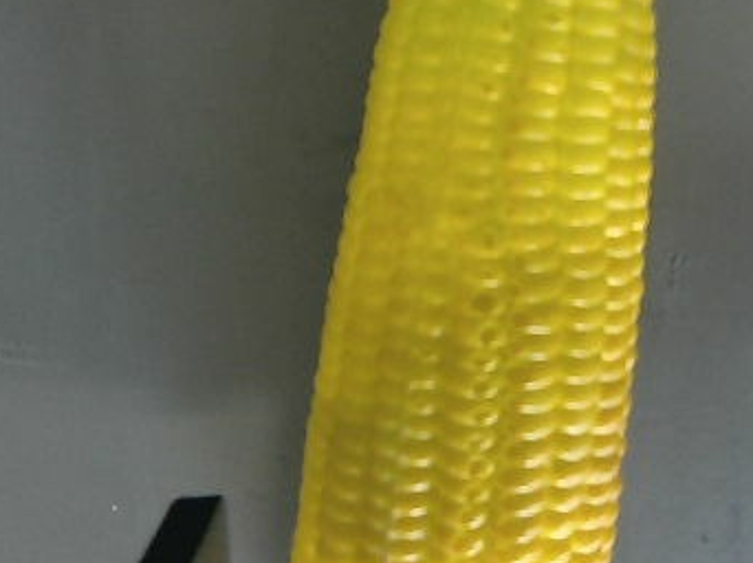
How far into the scene is the yellow corn at pixel (467,432), counting from the camera? Reply in plain English. Roughly 0.141 m.
how about the yellow corn at pixel (467,432), up or down from the gripper axis in the gripper cam? Reply in plain English. In the picture, up.
Estimate how far the yellow corn at pixel (467,432) sits to the left or right of the gripper tips. Reply in plain English. Approximately 0.010 m to the left.
